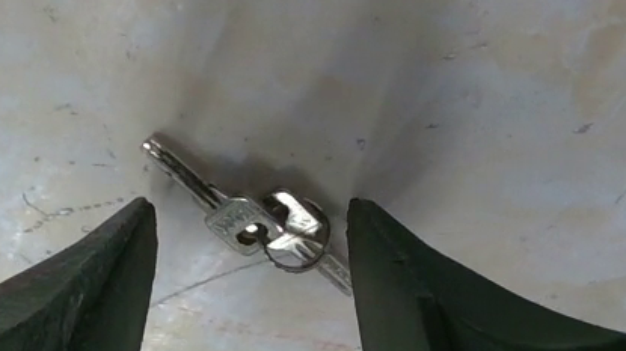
Query: How far apart sideways are the gripper tips and the key at [248, 217], and in what direction (millimetres)? Format: JSON Count right as positive.
Result: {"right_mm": -2}
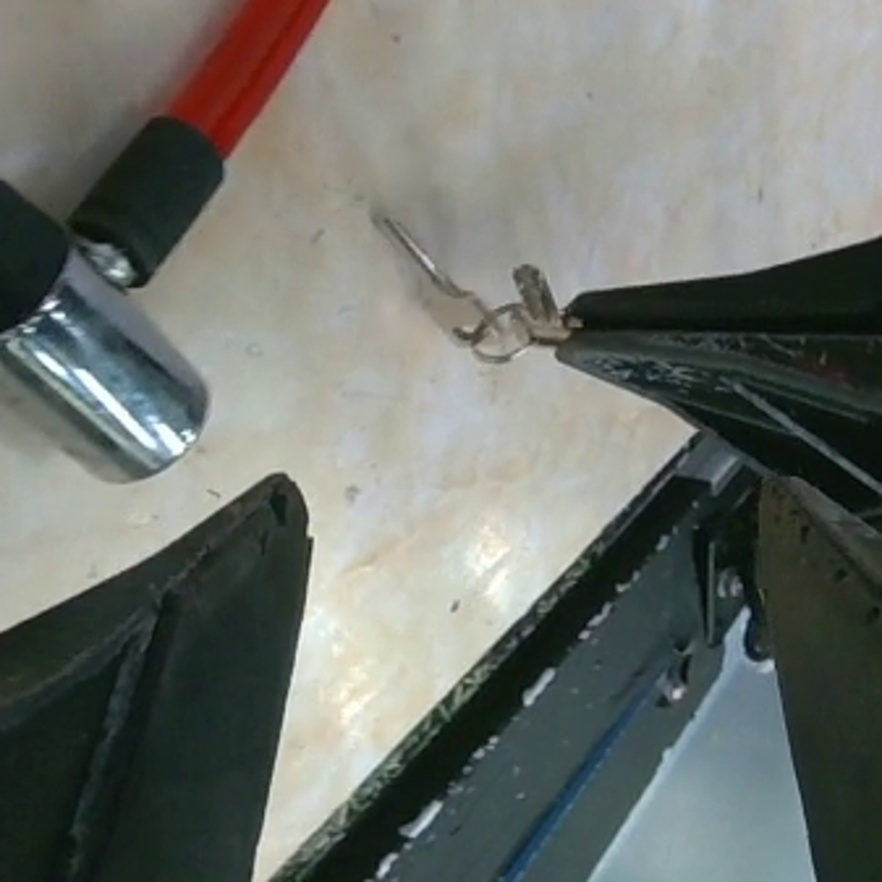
Query: How far apart sideways are the gripper tips and the lock at [74, 331], and in what direction (millimetres)? Format: JSON Count right as positive.
Result: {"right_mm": -67}
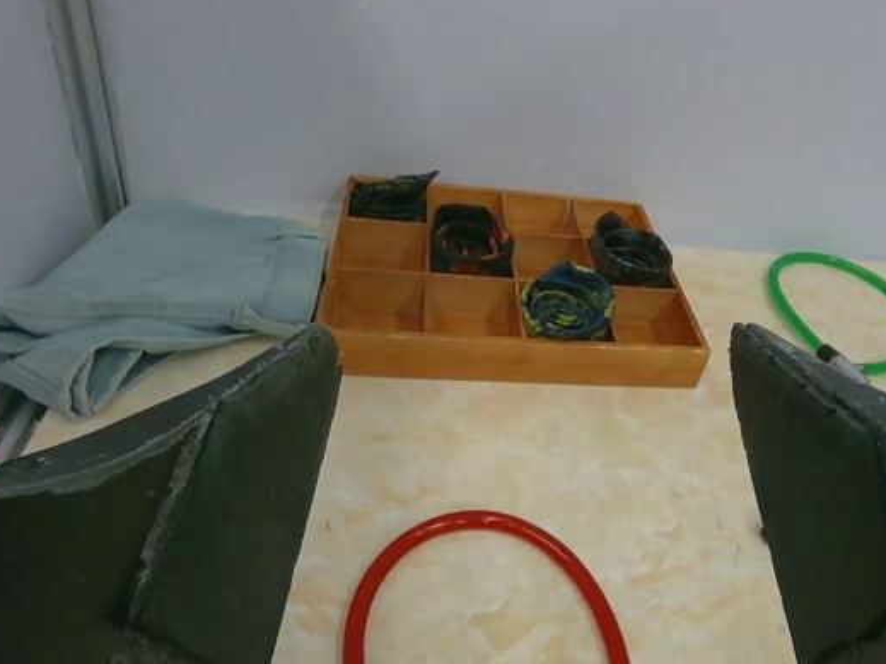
Query: How far apart sideways are the gripper tips and the wooden compartment tray at [506, 352], and in what direction (millimetres)? Format: JSON Use signs: + is right.
Result: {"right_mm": -25}
